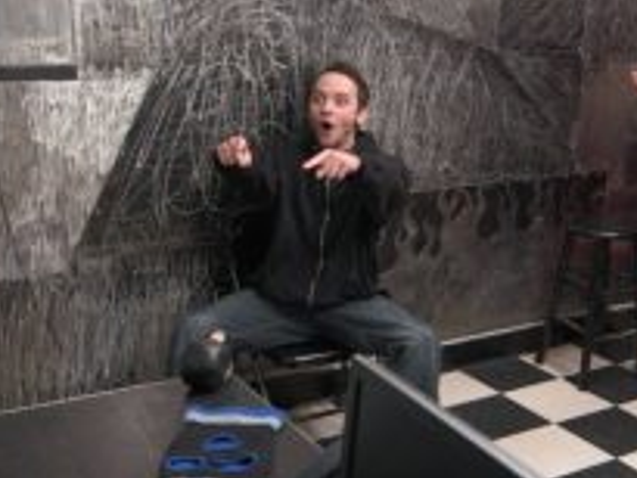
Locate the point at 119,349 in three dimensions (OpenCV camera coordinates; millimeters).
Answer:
(-647, 365, 3136)

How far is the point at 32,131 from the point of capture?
283 centimetres

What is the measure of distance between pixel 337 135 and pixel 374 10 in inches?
19.8

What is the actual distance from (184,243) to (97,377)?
52cm

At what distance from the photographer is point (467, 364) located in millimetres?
3854

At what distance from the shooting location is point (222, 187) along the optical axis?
123 inches

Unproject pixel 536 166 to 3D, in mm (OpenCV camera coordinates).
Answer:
(866, -284, 3810)

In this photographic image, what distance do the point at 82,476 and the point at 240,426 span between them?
30 cm

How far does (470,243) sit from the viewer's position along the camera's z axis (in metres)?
3.75

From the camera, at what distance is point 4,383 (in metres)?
2.95

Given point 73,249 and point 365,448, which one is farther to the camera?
point 73,249

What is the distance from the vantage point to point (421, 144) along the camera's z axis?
138 inches

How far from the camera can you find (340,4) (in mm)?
3211

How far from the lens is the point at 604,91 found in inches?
154

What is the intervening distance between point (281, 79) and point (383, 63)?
0.41 metres

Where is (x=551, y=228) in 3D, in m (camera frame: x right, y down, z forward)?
(0.96, -0.04, 3.93)

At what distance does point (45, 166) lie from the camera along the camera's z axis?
9.42 ft

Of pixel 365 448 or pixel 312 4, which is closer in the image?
pixel 365 448

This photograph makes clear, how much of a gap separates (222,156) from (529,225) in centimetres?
146

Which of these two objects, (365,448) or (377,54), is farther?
(377,54)

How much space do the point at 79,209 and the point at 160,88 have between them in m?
0.44
